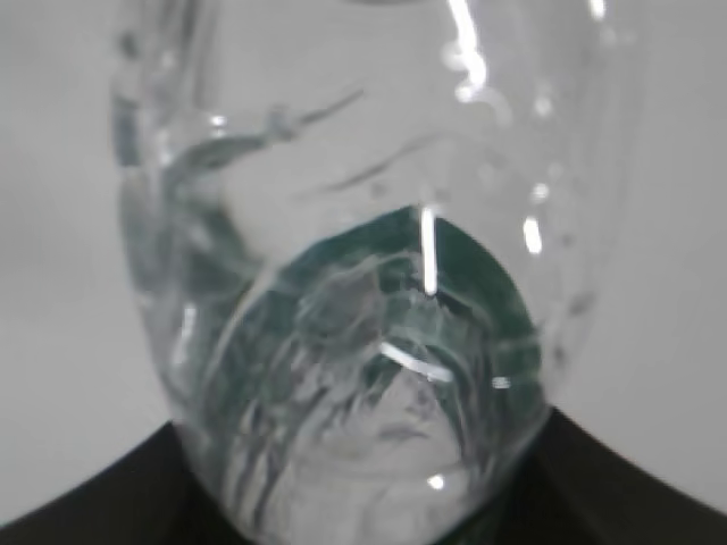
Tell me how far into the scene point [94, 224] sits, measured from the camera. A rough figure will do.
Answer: About 35 centimeters.
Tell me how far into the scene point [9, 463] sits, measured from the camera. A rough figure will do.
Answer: About 35 centimeters.
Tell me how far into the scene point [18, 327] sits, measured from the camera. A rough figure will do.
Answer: About 33 centimeters.
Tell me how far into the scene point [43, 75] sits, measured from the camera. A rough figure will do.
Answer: About 30 centimeters.
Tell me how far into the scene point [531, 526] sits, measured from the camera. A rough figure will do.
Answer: About 8 centimeters.
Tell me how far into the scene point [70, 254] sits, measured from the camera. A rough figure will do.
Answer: About 34 centimeters.
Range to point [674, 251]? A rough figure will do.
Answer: It's roughly 34 centimeters from the lens.
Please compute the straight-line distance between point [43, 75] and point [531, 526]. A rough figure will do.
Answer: 32 centimeters
